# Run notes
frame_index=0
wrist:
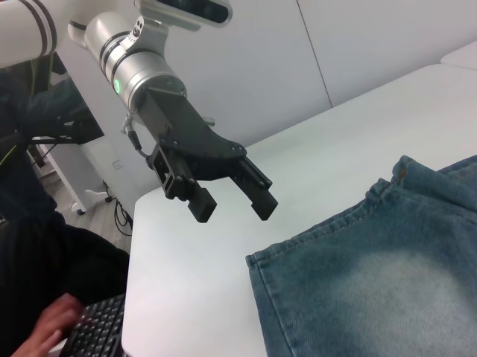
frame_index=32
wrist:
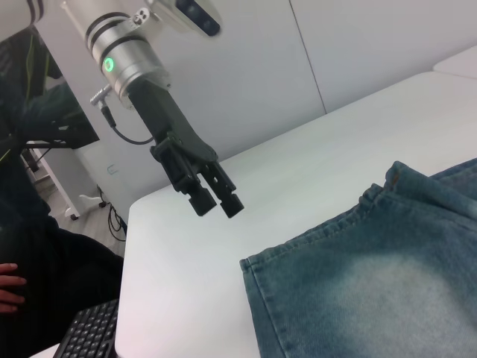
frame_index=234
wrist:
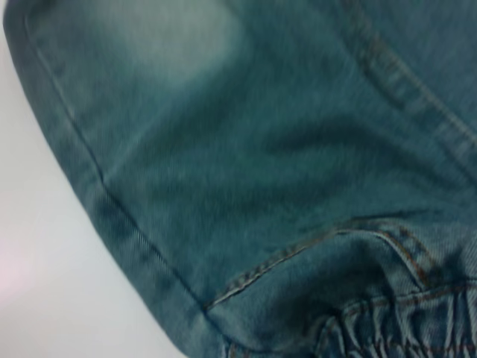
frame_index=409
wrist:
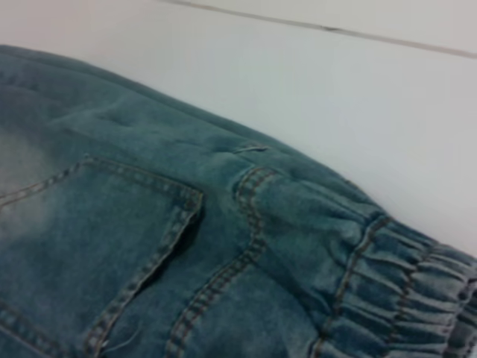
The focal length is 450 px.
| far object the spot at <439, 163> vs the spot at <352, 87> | The spot at <352, 87> |
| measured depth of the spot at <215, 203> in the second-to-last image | 261 mm |
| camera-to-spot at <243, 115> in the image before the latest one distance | 277 mm |
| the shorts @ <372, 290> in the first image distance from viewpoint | 380 mm |
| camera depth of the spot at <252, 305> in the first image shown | 427 mm |
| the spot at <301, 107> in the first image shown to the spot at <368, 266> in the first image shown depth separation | 439 mm |
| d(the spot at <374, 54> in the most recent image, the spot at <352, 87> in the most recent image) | 34 mm |
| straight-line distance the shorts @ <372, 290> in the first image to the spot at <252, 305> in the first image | 114 mm |
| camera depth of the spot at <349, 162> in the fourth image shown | 273 mm |
